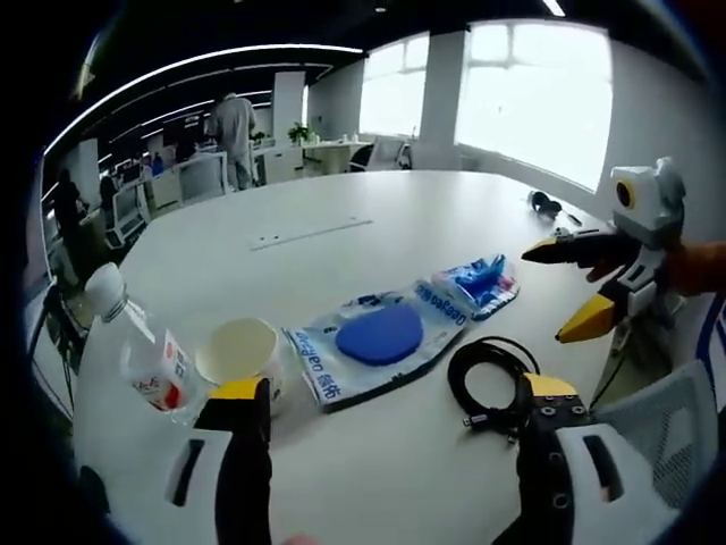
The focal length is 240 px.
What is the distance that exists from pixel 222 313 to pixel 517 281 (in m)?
0.499

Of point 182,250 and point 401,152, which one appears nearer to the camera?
point 182,250

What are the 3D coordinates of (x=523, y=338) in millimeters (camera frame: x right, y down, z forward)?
(190, 82, 287)

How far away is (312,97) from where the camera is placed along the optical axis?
5.003 meters

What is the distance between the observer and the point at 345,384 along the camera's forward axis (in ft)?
0.707

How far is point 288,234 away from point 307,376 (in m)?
0.369

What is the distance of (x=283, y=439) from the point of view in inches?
6.56

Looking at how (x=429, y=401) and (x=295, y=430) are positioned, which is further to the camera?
(x=429, y=401)

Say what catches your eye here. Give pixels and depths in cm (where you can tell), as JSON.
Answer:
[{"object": "coiled black cable", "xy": [490, 372]}, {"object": "white table", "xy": [340, 216], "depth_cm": 59.1}, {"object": "paper cup", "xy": [242, 351], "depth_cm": 16.7}]

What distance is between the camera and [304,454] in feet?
0.522

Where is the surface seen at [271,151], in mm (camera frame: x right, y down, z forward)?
(-1425, -1583, 2435)

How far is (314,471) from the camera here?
14.7cm

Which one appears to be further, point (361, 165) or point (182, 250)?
point (361, 165)

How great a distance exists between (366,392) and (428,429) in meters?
0.071

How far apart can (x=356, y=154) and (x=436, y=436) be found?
2842 mm

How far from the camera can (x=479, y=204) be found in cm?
79.8

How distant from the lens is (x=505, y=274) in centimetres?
38.9

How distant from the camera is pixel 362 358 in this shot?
0.244 m
